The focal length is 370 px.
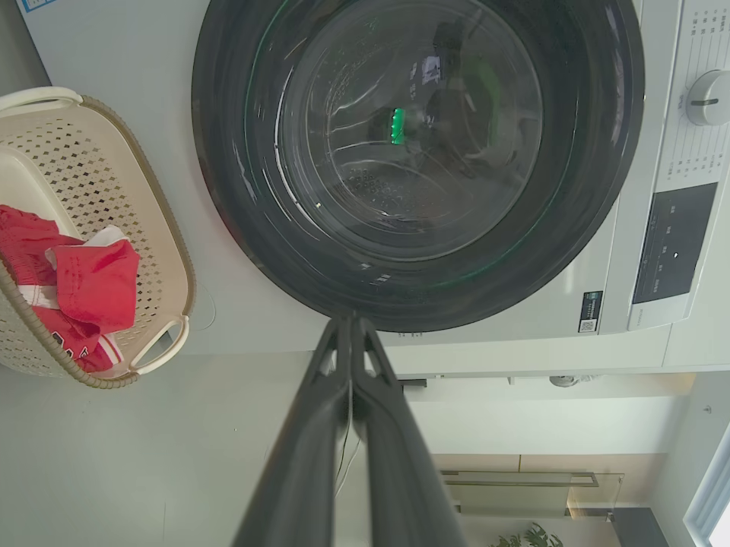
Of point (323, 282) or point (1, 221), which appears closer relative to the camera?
point (1, 221)

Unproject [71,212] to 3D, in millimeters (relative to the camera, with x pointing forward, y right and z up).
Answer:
(420, -342, 72)

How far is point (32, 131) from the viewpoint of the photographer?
0.365 meters

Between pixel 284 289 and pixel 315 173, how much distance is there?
153 mm

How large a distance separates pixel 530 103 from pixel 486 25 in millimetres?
92

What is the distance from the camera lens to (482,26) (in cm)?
39.2

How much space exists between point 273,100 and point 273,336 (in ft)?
1.070

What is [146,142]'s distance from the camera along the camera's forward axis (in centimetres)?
42.8

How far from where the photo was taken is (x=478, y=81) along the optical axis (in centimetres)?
42.3

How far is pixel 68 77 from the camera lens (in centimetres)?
40.2

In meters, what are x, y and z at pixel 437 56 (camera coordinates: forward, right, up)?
(0.426, 0.081, 0.243)

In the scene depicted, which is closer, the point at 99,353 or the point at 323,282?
the point at 99,353

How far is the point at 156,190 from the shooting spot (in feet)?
1.407

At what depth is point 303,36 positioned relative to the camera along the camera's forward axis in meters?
0.397

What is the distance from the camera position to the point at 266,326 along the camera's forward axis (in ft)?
1.813

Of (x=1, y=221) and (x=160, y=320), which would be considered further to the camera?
(x=160, y=320)

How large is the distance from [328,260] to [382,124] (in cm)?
18.1

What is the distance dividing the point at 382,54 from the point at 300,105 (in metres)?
0.110

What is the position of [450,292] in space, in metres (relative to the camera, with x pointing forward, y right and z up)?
(0.480, 0.109, -0.025)

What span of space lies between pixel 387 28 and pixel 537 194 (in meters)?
0.246

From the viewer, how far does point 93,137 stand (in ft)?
1.267
